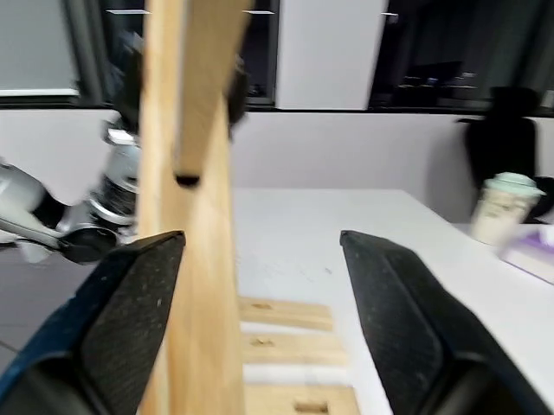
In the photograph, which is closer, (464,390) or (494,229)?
(464,390)

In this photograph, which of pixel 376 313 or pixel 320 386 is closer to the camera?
pixel 376 313

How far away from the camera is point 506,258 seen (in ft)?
1.788

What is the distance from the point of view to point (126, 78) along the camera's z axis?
172mm

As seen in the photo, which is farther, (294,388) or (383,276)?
(294,388)

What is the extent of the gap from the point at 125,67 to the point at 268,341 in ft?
1.096

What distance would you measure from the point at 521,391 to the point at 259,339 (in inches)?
13.67

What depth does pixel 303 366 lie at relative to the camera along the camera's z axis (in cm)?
34.0

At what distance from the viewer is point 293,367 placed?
1.112 ft

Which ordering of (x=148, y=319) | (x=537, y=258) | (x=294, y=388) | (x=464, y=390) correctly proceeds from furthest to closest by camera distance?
(x=537, y=258)
(x=294, y=388)
(x=148, y=319)
(x=464, y=390)

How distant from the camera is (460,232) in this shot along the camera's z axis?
2.164ft

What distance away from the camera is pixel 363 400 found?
0.307m

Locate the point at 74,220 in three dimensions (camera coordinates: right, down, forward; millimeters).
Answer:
(-249, -3, 337)

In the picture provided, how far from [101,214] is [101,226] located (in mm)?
16

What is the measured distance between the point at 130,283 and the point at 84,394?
0.024 m

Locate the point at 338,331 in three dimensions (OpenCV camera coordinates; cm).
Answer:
(10.4, 16.3, 39.4)

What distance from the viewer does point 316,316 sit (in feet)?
1.348

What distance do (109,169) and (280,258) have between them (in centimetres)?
35.4

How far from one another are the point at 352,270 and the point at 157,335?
0.217 ft

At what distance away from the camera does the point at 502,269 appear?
526 mm

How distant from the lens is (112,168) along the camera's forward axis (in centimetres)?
30.1

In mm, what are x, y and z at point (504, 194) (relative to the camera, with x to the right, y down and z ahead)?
(495, -60, 554)

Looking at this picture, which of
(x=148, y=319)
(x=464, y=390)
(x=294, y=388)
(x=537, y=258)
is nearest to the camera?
(x=464, y=390)
